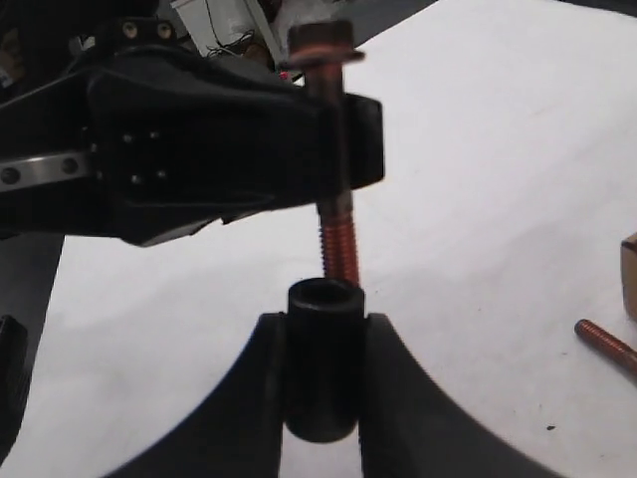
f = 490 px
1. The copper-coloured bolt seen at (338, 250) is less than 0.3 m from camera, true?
Yes.
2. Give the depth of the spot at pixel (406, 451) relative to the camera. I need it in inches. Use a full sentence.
The z-distance from the camera to the spot at pixel (406, 451) is 2.5 in.
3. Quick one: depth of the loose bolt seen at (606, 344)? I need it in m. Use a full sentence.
Seen from the camera, the loose bolt seen at (606, 344) lies at a depth of 0.228 m.
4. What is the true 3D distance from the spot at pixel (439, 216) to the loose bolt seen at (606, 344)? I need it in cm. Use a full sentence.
Going straight from the spot at pixel (439, 216) to the loose bolt seen at (606, 344) covers 14.2 cm.
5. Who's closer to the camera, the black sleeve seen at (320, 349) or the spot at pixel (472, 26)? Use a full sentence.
In the depth comparison of the black sleeve seen at (320, 349) and the spot at pixel (472, 26), the closer one is the black sleeve seen at (320, 349).
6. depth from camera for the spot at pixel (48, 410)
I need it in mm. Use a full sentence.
The range from the camera to the spot at pixel (48, 410) is 353 mm.
